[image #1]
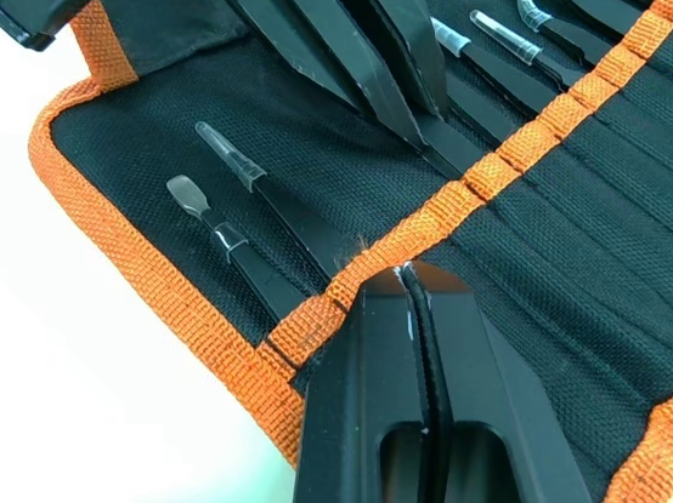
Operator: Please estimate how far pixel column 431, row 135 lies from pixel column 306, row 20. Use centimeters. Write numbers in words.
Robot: Four centimetres.
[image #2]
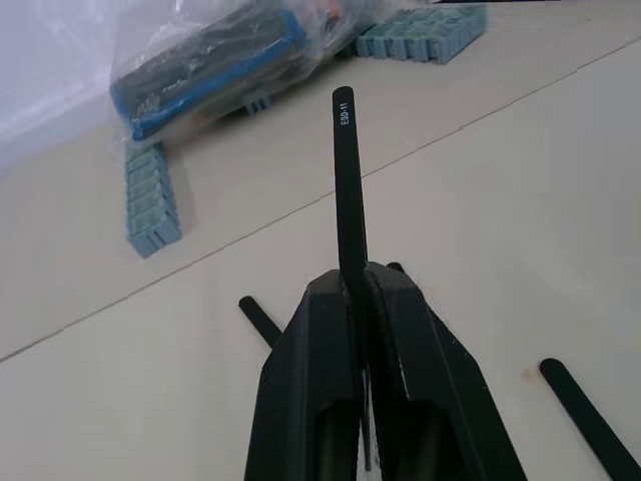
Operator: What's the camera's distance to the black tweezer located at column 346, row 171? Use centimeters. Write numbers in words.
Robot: Ten centimetres.
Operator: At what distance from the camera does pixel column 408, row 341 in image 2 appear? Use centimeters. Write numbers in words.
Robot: Seven centimetres.
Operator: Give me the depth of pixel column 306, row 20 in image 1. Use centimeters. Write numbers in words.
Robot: Eleven centimetres.
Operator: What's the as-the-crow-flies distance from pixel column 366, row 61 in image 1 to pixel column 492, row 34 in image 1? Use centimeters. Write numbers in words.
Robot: Six centimetres.
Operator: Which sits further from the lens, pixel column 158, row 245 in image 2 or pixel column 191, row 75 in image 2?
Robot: Pixel column 191, row 75 in image 2.
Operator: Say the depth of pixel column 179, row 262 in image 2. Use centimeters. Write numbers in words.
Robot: Twenty-five centimetres.
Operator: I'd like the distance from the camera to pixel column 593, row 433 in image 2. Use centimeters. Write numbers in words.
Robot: Twelve centimetres.
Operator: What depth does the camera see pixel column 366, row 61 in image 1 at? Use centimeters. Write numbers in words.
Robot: Eleven centimetres.
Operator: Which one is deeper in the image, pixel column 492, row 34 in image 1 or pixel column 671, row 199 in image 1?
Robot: Pixel column 492, row 34 in image 1.
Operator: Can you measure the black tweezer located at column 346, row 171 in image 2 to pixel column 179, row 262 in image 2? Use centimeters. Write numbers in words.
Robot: Eighteen centimetres.
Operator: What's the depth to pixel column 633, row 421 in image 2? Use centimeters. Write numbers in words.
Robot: Twelve centimetres.
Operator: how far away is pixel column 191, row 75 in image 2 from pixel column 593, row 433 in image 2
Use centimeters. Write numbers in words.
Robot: Thirty-three centimetres.
